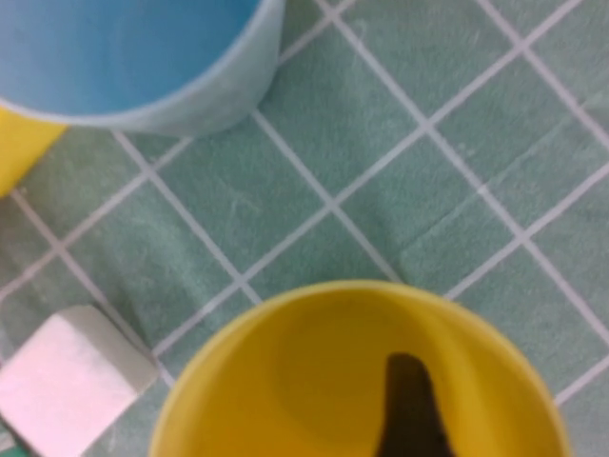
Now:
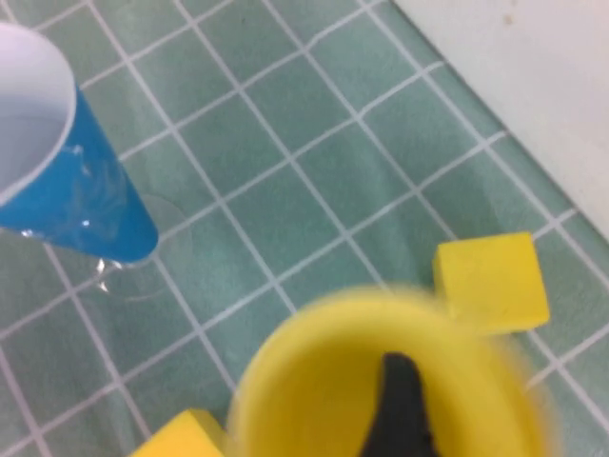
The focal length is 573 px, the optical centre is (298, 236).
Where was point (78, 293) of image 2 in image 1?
out of view
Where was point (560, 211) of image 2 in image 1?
out of view
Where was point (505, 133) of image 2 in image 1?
out of view
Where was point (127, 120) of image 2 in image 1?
out of view
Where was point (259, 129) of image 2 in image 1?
out of view
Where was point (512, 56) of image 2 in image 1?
out of view
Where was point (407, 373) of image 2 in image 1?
on the gripper
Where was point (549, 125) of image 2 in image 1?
out of view
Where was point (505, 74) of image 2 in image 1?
out of view
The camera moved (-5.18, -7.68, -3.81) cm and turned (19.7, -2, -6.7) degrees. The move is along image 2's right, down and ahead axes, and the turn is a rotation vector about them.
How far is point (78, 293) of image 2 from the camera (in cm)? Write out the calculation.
Match in image 1: out of view, so can't triangulate
Estimated depth ≈ 28.4 cm
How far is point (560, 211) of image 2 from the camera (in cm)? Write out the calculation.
Match in image 1: out of view, so can't triangulate
Estimated depth ≈ 28.8 cm
